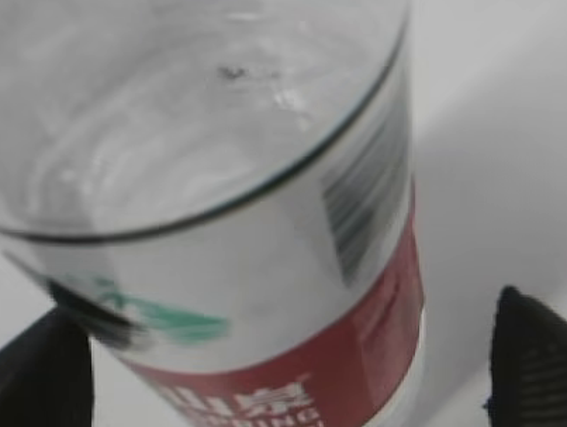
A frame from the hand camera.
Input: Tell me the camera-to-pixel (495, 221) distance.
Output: 19.4 cm or so.
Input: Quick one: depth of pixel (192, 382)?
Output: About 10.0 cm.
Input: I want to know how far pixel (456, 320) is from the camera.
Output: Roughly 18.1 cm from the viewpoint.
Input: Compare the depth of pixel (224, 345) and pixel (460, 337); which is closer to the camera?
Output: Looks like pixel (224, 345).
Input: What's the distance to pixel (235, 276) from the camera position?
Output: It's 7.7 cm away.
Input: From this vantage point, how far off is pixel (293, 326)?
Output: Approximately 9.1 cm.
